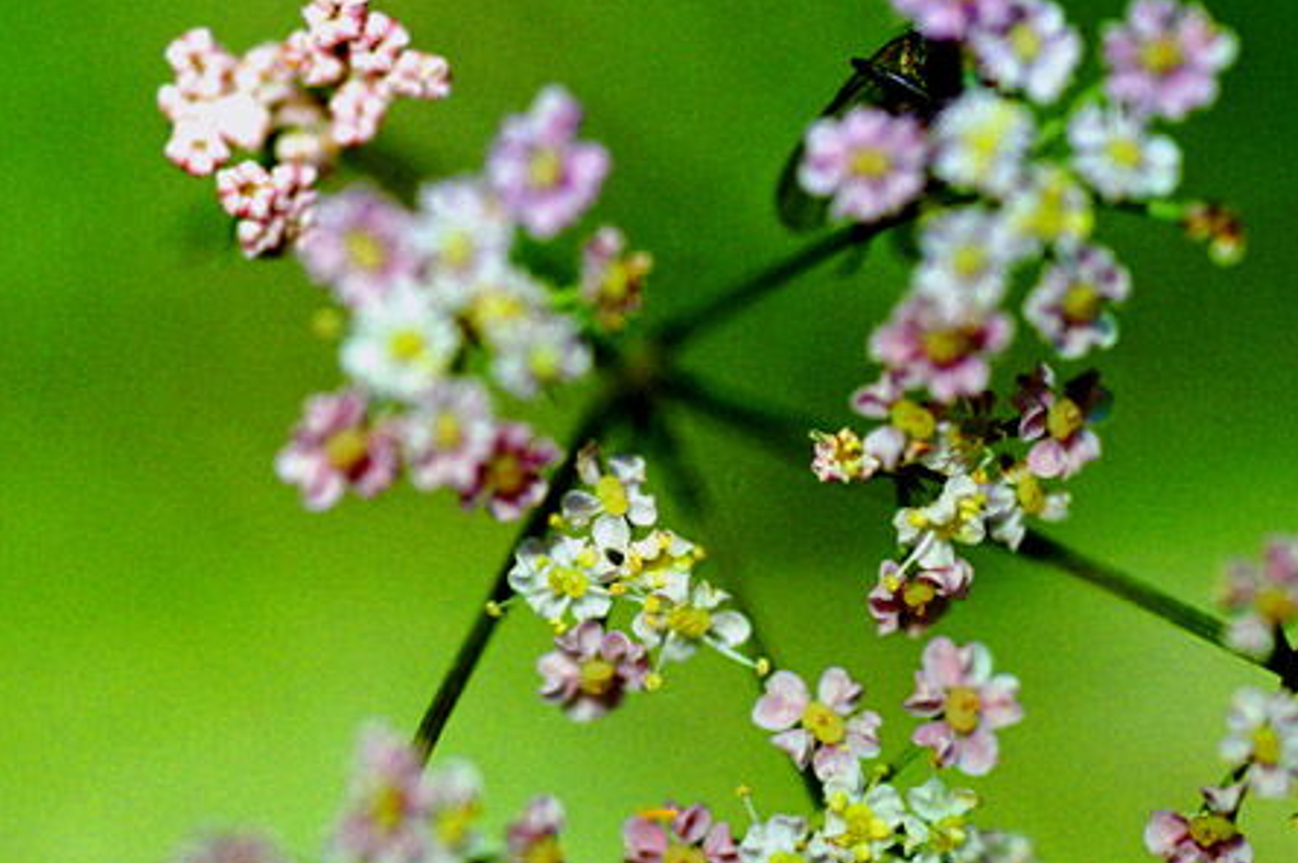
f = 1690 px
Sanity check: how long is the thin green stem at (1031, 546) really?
1.9 centimetres.

